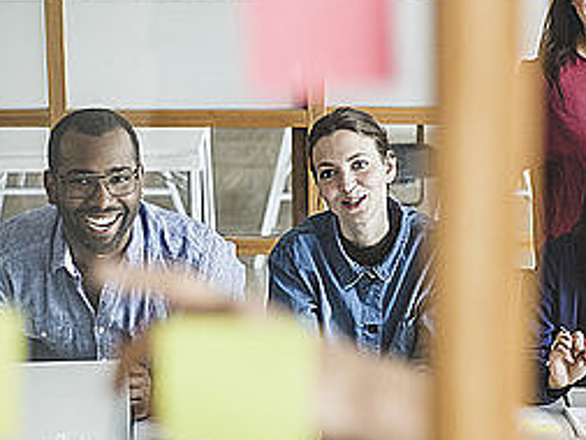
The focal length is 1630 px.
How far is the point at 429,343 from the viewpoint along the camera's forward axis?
0.59m

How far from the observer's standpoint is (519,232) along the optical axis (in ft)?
1.99

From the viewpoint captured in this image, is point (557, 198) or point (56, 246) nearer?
point (56, 246)

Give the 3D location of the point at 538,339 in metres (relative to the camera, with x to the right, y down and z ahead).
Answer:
(0.41, 0.20, 2.71)

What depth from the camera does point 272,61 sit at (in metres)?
0.65

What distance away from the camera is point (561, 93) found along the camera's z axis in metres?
3.27

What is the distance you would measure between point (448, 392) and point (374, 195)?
44 centimetres

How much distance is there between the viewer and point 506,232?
0.56m

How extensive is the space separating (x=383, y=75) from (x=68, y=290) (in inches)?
7.5

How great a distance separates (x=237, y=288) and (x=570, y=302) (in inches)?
82.3

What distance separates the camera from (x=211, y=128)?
0.77 meters

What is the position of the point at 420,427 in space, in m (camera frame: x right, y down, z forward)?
(0.05, 0.07, 0.58)

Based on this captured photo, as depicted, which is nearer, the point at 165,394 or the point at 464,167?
the point at 464,167

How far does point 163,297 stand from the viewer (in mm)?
699

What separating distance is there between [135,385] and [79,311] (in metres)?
0.04

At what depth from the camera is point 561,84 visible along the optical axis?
3.27m

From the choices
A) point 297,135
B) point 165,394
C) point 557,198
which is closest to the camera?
point 165,394

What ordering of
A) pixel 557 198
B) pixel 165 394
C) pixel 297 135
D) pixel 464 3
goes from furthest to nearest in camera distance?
pixel 557 198 > pixel 297 135 > pixel 165 394 > pixel 464 3

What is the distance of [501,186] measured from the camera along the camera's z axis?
55 cm

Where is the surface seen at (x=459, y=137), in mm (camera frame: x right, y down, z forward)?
(56, -28, 546)

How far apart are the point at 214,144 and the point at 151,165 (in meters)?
0.03

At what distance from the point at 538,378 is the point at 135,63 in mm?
1943

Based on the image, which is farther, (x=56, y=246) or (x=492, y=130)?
(x=56, y=246)
